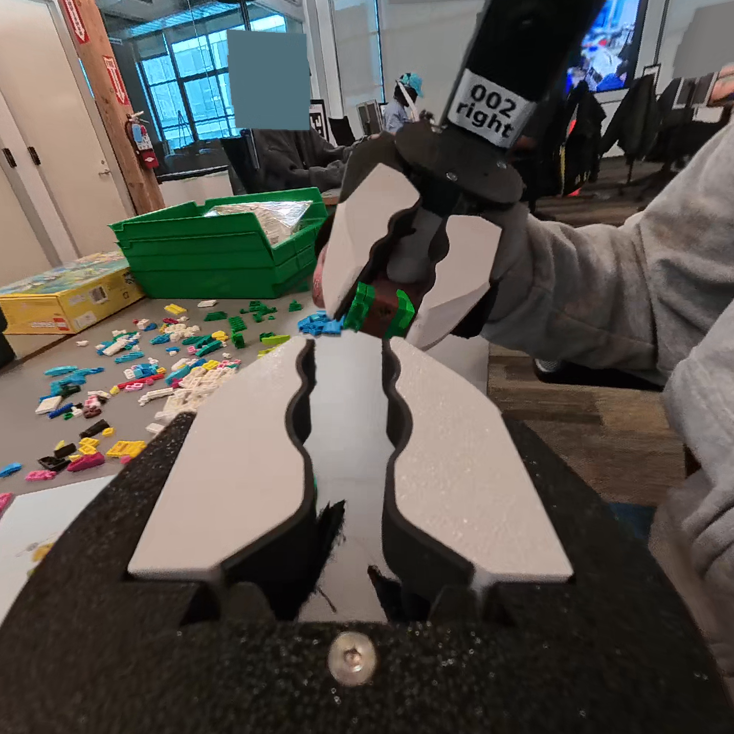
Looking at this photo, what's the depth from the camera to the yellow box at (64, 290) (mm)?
579 millimetres
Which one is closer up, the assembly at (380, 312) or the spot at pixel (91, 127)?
the assembly at (380, 312)
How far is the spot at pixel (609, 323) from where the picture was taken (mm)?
346 millimetres
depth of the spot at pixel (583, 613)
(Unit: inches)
2.3 inches
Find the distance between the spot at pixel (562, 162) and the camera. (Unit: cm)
291.0 centimetres
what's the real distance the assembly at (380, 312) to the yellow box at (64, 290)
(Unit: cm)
62.0 centimetres
